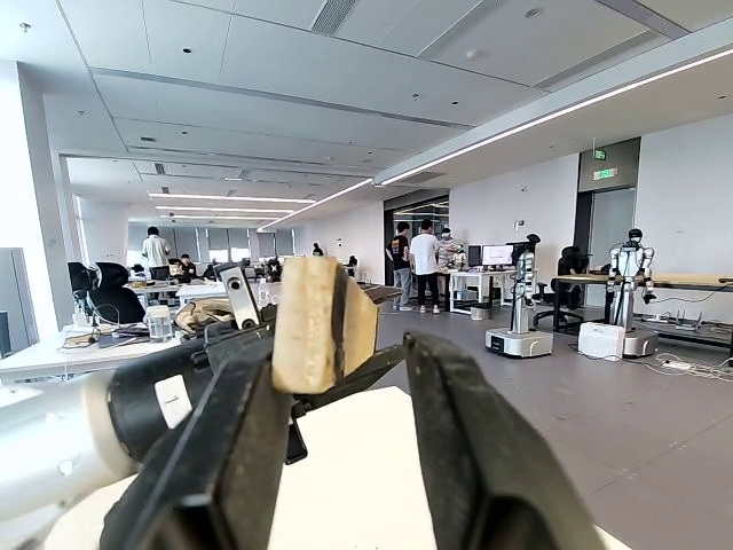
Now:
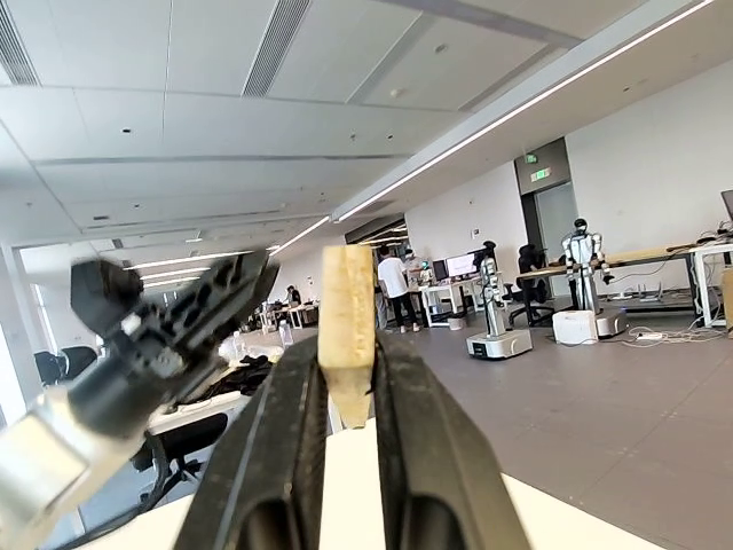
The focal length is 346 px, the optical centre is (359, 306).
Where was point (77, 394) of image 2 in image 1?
moved
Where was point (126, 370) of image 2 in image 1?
moved
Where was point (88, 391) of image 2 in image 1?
moved
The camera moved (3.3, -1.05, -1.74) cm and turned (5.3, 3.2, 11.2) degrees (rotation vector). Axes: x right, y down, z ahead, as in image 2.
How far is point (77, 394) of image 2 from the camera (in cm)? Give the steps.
Match in image 1: it moved, so can't triangulate
Depth by eye ≈ 22.3 cm
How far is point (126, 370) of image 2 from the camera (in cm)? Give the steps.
Match in image 1: it moved, so can't triangulate
Depth by eye ≈ 21.5 cm
